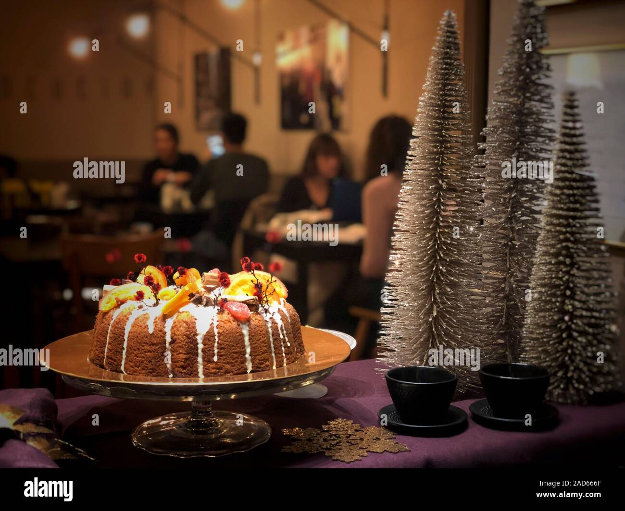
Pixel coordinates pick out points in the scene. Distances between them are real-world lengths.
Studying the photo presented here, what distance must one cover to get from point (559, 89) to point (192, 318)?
0.61 meters

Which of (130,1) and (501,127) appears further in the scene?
(130,1)

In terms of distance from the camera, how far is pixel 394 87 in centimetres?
328

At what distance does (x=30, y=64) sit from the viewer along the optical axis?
600 centimetres

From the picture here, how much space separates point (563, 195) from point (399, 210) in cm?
24

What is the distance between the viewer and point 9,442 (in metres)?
0.83

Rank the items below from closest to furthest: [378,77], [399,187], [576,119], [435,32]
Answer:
[576,119]
[435,32]
[399,187]
[378,77]

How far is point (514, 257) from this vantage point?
1.12 meters

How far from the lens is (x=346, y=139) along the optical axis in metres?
4.14

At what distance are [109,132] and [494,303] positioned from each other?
5612 millimetres

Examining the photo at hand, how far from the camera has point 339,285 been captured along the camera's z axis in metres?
2.91

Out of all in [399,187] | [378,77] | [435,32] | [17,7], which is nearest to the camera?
[435,32]

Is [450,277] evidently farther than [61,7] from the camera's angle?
No

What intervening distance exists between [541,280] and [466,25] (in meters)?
0.41

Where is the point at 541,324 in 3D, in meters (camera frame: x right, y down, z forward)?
(0.32, 0.10, 1.07)

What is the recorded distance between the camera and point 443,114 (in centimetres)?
109

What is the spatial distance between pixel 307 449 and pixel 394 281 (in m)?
0.32

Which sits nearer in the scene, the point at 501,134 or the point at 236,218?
the point at 501,134

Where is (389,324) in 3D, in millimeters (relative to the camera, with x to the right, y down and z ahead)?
(117, 105, 1154)

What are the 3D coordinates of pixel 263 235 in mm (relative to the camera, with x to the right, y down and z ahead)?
(-203, -85, 3152)

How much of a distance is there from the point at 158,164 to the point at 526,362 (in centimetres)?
373

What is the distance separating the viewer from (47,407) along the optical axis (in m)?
0.93

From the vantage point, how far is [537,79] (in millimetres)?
1084
